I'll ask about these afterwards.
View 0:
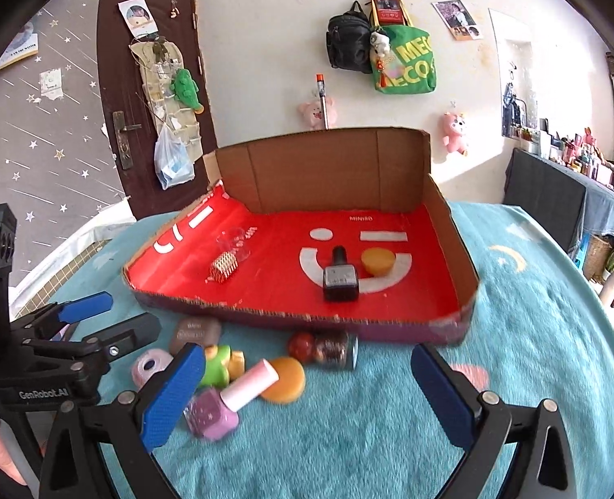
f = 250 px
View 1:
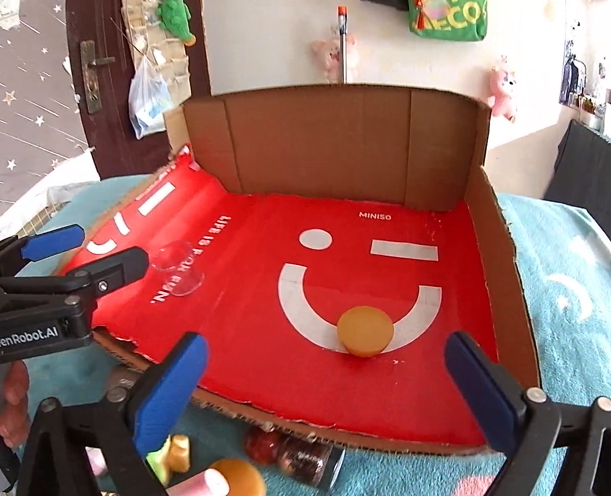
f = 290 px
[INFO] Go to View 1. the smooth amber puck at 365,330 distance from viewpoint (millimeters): 182
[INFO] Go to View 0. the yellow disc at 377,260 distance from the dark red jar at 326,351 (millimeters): 123
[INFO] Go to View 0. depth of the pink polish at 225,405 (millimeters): 140
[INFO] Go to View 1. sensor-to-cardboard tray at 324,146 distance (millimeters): 306
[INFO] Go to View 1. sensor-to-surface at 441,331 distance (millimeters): 191
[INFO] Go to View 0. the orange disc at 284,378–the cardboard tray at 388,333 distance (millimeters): 83
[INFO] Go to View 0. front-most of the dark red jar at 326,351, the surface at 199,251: dark red jar at 326,351
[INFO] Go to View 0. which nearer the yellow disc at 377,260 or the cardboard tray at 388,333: cardboard tray
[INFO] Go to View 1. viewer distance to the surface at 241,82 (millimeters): 1259
